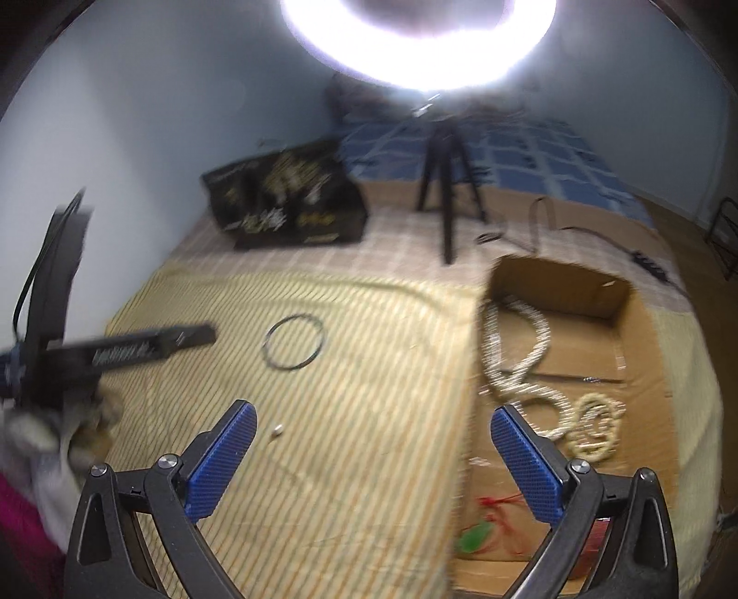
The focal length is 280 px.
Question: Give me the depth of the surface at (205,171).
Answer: About 523 mm

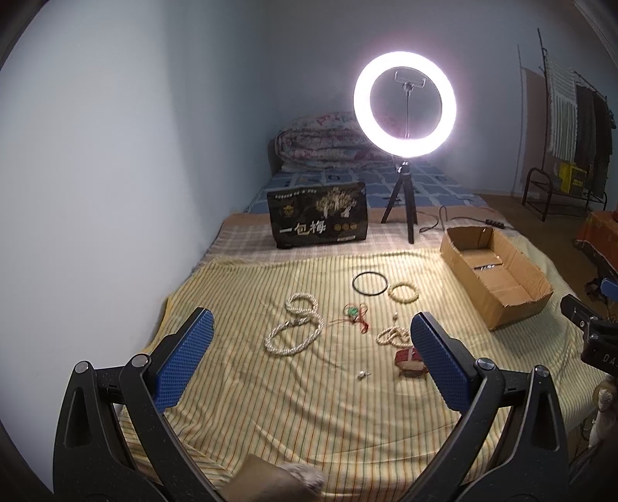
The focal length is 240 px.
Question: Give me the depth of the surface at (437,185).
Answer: About 1003 mm

